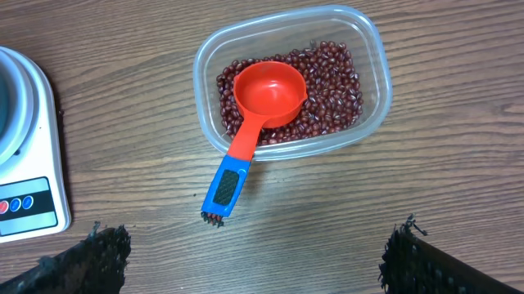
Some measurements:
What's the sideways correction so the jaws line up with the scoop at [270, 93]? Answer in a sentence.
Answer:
Lining my fingers up with the scoop at [270, 93] takes a sideways move of 0.009 m right.
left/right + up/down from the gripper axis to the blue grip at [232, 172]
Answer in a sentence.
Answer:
The alignment correction needed for the blue grip at [232, 172] in the gripper frame is 0.021 m left and 0.030 m down.
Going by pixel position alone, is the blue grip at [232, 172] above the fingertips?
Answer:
Yep.
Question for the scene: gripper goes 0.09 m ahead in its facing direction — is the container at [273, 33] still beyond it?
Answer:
Yep
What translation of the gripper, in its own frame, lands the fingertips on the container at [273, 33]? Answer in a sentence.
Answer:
The TCP reaches the container at [273, 33] after a tool-frame translation of 0.011 m right, 0.064 m up and 0.182 m forward.
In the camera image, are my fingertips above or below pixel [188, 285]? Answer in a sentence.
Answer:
In the camera image, the fingertips are above pixel [188, 285].
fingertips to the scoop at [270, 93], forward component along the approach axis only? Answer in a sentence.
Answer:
Along where the gripper points, the separation between its tips and the scoop at [270, 93] is 0.187 m.
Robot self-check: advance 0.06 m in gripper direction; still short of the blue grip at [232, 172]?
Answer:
Yep
